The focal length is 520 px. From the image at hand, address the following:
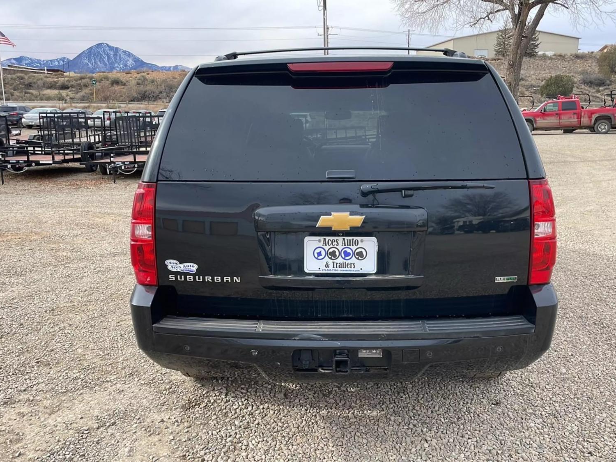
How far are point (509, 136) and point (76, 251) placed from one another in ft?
18.5

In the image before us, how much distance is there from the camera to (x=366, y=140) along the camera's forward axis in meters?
2.45

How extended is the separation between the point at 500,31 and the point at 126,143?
25.4 metres

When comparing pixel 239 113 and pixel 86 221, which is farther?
pixel 86 221

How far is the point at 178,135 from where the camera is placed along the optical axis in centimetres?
248

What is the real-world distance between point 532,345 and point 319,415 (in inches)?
48.4

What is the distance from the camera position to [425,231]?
232 centimetres

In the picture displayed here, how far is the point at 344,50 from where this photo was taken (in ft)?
10.0

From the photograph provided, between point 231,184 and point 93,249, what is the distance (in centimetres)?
484

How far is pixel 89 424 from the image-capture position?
2.89 meters

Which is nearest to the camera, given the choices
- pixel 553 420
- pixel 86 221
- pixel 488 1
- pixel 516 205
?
pixel 516 205

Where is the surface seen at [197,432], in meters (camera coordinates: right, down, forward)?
(-0.59, 1.07, 2.80)

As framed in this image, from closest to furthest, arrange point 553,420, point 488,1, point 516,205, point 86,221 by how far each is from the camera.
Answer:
point 516,205, point 553,420, point 86,221, point 488,1

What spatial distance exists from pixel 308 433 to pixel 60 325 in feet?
8.21

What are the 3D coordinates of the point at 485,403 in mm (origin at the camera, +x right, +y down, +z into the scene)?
(1046, 1012, 3046)

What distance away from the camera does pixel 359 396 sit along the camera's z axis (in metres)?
3.14

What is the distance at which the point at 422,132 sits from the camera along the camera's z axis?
2408 millimetres

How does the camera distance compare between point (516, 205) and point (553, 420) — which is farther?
point (553, 420)

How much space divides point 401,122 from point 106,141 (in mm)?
13773

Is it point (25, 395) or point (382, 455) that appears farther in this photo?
point (25, 395)

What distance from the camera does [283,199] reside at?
92.0 inches

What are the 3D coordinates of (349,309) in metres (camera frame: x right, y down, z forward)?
(0.20, 0.37, 2.46)

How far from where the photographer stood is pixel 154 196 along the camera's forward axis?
2.43 metres
